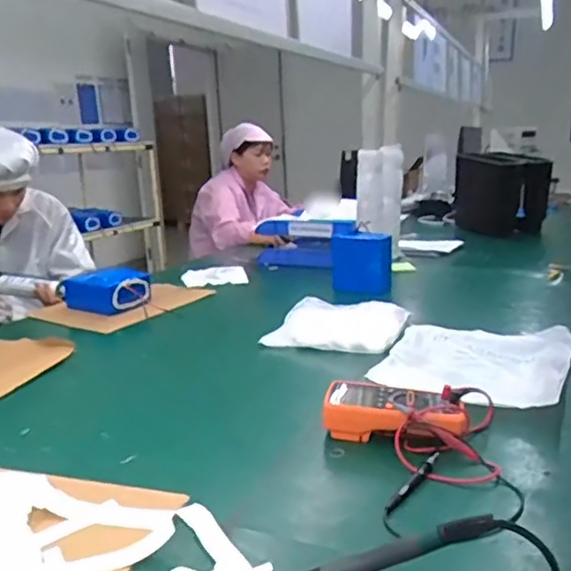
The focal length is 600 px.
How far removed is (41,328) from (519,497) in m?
1.00

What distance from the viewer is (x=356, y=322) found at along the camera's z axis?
114.5cm

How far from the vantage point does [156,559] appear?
0.57 metres

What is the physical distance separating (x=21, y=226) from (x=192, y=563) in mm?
1268

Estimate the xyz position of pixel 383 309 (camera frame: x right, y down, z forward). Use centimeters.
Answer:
(19.5, 4.8, 119.7)

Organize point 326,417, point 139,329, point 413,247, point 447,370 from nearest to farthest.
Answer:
point 326,417, point 447,370, point 139,329, point 413,247

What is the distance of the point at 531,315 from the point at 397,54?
2.347 feet

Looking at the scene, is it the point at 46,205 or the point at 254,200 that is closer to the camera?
the point at 46,205

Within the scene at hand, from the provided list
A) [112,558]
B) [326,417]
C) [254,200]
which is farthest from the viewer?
[254,200]

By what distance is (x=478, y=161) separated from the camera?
201.4 centimetres

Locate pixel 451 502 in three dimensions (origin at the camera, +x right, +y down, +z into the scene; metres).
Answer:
(0.181, 0.237, 0.648)

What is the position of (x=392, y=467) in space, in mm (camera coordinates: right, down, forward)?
(132, 225, 738)

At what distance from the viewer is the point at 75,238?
1.65m

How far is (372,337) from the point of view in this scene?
3.575ft

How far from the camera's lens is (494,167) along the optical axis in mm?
2009

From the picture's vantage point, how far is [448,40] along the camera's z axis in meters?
1.86

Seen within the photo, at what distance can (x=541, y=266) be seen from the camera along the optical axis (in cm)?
158.6

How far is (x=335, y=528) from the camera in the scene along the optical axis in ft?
2.02

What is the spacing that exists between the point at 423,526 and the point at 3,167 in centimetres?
122.3

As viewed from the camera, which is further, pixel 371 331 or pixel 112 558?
pixel 371 331

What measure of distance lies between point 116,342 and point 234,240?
858mm

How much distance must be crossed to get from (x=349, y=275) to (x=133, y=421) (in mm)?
661

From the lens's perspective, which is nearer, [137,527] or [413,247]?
[137,527]
